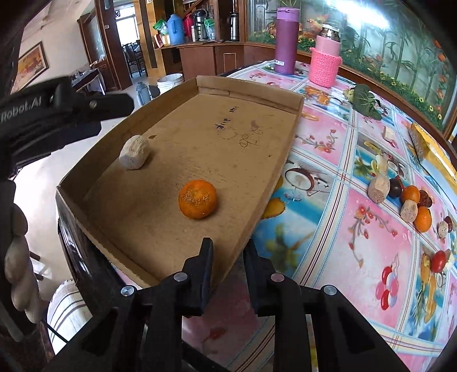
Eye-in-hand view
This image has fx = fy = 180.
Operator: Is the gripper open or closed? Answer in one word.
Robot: Open
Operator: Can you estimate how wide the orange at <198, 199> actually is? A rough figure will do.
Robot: roughly 32 mm
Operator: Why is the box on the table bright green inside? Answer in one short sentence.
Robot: The inside of the box is brown, not bright green.
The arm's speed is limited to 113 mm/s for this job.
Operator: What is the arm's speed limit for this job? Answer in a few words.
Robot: 113 mm/s
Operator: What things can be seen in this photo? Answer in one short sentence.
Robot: There is a black gripper, a brown box with an orange and a pale lump in it, a patterned tablecloth, small fruit-like items, and some bottles.
